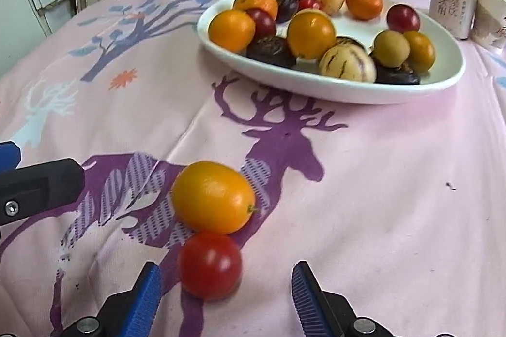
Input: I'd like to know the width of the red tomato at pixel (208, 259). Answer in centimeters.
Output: roughly 2.8 cm
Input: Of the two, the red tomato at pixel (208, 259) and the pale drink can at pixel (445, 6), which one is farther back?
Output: That's the pale drink can.
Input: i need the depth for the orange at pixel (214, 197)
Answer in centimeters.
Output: The depth is 13.6 cm.
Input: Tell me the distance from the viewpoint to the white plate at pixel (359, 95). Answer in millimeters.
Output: 170 mm or so.
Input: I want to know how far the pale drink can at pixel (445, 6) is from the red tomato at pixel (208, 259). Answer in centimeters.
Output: Just about 40.6 cm.
